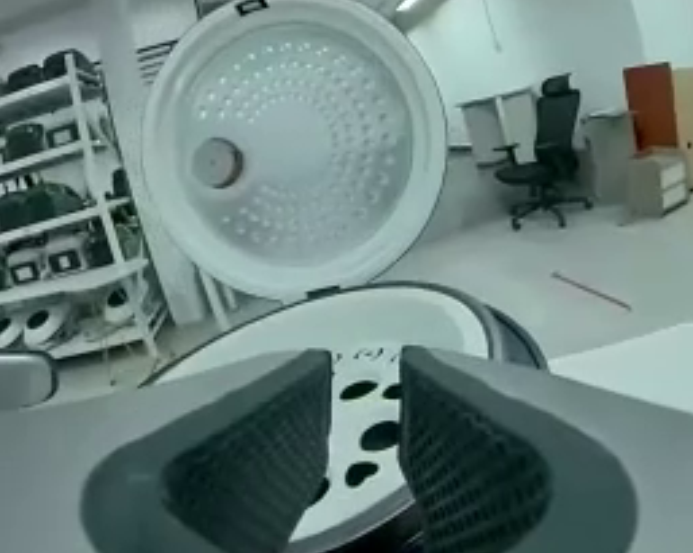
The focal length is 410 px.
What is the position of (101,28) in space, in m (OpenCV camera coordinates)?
(-1.838, -1.664, 2.328)

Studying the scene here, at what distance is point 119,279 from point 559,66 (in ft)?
12.519

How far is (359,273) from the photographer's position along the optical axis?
0.349 m

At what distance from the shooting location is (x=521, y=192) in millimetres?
3326

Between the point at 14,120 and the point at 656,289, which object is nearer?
the point at 656,289

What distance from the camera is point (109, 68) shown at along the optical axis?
2.439 metres

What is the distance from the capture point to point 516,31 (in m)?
3.236

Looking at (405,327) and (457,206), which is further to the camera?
(457,206)

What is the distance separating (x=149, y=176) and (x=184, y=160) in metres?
0.036

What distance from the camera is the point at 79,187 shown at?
2.610 m

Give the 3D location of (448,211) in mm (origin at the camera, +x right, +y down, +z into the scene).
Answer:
(881, -532, 3422)

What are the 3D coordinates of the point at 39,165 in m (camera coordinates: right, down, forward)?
(-2.089, -0.610, 2.341)

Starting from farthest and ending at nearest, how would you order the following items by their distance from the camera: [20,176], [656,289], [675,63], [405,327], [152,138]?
1. [20,176]
2. [675,63]
3. [656,289]
4. [152,138]
5. [405,327]

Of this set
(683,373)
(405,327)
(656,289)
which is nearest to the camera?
(405,327)

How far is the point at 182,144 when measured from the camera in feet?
1.109

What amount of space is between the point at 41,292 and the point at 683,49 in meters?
4.908

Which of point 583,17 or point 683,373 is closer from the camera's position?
point 683,373

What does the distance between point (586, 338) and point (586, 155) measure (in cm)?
177.3

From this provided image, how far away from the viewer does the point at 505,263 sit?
2501mm

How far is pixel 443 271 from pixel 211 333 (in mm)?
1595

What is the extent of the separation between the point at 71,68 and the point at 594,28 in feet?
12.356

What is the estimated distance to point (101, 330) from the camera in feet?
8.817

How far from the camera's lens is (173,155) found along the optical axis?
1.115 ft
